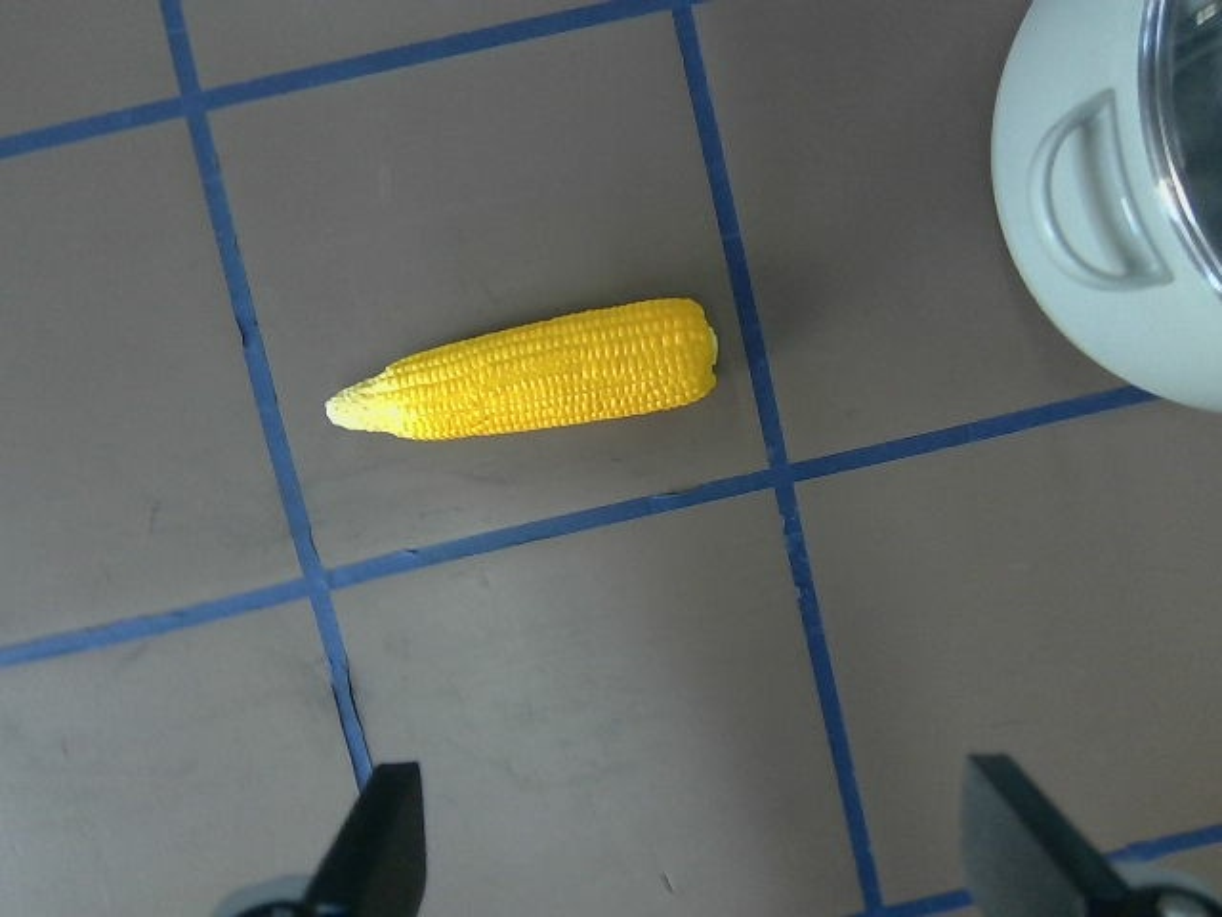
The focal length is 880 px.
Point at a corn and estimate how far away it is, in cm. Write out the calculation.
Pixel: (638, 358)
Edges: (329, 414), (714, 344)
Apparent size = √((714 − 329)² + (414 − 344)²) = 391 px
Physical size ≈ 18.1 cm
Depth = focal length × physical size / apparent size = 880 × 18.1 / 391 = 40.7 cm
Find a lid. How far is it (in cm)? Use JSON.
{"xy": [1186, 182], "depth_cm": 30.6}
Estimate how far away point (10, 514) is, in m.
0.435
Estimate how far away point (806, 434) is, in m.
0.441
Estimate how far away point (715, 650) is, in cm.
44.8
